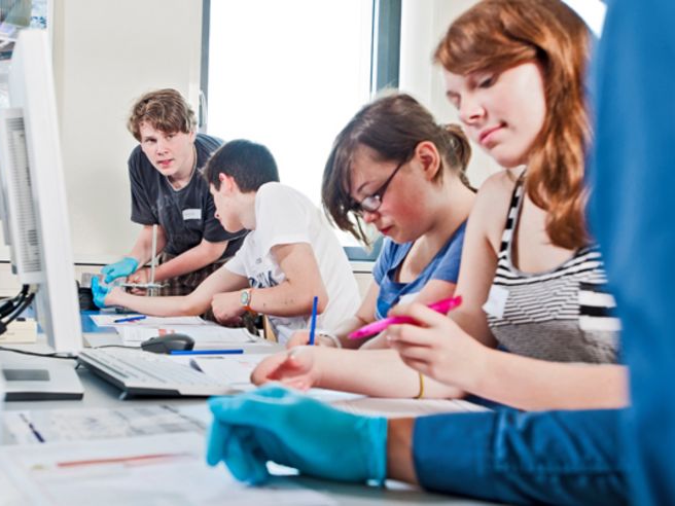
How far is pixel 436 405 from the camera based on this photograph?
102 cm

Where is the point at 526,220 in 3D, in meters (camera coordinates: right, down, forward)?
(0.29, -0.05, 1.17)

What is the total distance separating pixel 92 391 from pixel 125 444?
0.37m

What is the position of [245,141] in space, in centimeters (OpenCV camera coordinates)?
(-29, -35, 245)

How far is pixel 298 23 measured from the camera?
12.1ft

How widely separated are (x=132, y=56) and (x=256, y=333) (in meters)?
1.50

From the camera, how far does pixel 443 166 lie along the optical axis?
63.5 inches

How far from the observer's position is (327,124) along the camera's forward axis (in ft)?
12.4

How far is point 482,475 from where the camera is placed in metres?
0.60

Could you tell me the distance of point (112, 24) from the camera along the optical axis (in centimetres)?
321

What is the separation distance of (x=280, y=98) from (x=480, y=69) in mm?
2573

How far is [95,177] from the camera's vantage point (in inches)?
127

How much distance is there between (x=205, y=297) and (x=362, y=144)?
44.6 inches

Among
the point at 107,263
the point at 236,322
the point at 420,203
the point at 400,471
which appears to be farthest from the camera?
the point at 107,263

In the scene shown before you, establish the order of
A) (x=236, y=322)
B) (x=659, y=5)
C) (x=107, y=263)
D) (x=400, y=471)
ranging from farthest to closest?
(x=107, y=263)
(x=236, y=322)
(x=400, y=471)
(x=659, y=5)

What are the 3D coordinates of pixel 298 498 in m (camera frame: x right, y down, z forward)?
(-0.03, 0.19, 0.59)

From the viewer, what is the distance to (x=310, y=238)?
233 cm

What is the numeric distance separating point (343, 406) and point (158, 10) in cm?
271

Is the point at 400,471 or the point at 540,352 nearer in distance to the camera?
the point at 400,471

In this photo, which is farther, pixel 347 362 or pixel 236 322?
pixel 236 322

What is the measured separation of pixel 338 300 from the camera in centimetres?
239

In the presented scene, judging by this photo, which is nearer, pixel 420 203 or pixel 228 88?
pixel 420 203

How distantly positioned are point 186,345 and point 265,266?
2.80ft
